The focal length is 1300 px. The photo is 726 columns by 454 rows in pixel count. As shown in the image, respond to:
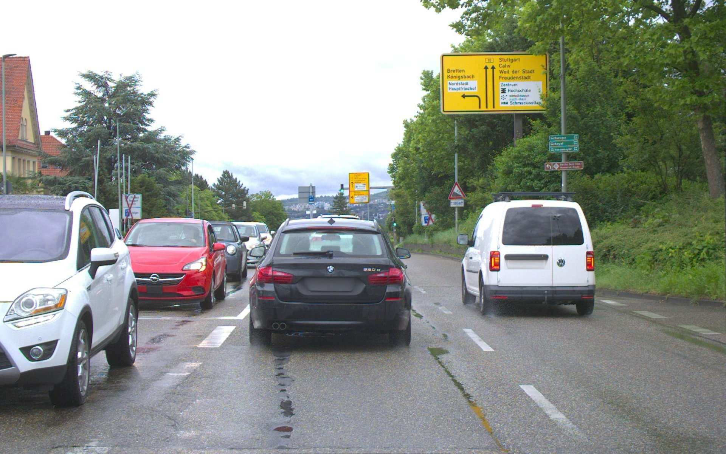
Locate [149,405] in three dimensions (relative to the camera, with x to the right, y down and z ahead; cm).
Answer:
(-167, 144, 1024)

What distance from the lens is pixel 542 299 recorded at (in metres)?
18.9

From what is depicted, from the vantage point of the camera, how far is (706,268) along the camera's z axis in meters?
24.3

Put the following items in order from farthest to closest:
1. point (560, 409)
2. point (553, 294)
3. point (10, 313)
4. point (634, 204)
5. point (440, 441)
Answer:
1. point (634, 204)
2. point (553, 294)
3. point (560, 409)
4. point (10, 313)
5. point (440, 441)

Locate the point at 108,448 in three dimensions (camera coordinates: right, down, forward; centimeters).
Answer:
(-162, 145, 834)

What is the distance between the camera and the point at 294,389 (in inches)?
440

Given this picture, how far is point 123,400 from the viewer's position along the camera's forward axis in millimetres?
10511

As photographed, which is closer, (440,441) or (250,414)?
(440,441)

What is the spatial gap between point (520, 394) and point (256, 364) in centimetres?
323

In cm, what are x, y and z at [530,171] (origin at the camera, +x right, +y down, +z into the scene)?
(511, -151, 3898)

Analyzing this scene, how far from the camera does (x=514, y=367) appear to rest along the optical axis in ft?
42.7

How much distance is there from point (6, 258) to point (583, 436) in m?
5.50

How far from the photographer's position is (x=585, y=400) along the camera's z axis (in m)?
10.7

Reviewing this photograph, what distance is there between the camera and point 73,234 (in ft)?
38.4

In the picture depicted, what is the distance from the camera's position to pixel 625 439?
877 centimetres

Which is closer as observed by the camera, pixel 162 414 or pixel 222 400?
pixel 162 414

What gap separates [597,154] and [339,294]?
82.3 ft

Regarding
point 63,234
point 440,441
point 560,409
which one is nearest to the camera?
point 440,441

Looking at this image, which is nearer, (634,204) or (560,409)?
(560,409)

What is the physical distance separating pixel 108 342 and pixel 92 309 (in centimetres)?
93

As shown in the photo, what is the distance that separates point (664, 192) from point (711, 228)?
334 inches

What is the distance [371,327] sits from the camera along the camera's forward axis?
13541 mm

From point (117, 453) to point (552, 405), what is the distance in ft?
12.4
